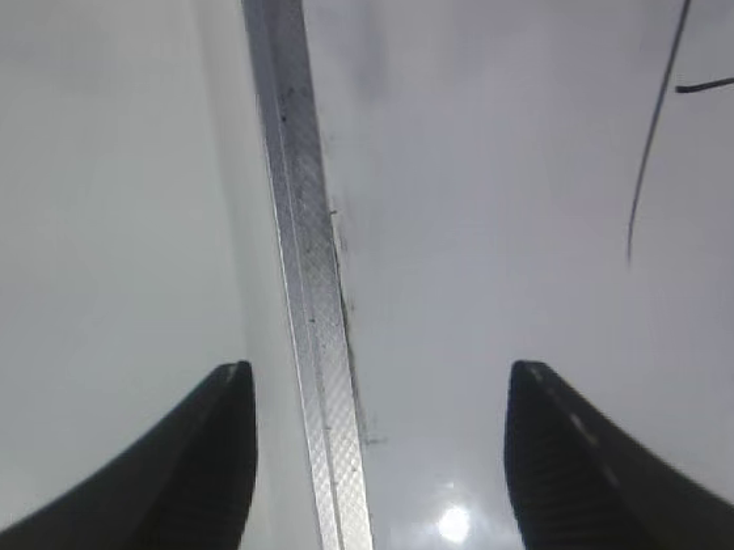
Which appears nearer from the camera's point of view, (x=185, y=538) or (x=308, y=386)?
(x=185, y=538)

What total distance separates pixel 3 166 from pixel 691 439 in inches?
9.83

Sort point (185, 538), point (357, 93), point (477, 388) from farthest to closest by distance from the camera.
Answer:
point (477, 388) > point (357, 93) > point (185, 538)

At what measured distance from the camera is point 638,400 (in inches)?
9.15

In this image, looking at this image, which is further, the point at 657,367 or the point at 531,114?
the point at 657,367

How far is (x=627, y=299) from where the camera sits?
0.224m

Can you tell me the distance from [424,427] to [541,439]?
0.130 metres

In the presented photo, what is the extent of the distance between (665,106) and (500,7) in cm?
6.4

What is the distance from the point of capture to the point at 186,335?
0.214m

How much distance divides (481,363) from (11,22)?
0.182 meters

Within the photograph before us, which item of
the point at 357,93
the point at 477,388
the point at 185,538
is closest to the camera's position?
the point at 185,538

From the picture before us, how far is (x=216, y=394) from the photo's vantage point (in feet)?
0.337

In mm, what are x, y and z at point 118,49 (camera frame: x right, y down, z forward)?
(-75, -69, 194)

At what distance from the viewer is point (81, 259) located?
0.206m

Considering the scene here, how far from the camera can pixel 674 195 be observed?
217 mm

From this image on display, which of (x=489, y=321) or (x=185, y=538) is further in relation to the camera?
(x=489, y=321)

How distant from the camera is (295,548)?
23.5 cm

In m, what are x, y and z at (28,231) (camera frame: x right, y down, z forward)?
(-0.106, -0.014, 0.203)

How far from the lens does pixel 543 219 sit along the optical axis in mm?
214

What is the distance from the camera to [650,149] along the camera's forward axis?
0.699ft

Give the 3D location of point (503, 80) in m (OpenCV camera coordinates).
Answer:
(0.044, -0.062, 0.203)

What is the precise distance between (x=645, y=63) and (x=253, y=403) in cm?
17.0

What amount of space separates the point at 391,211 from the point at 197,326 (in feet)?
0.244
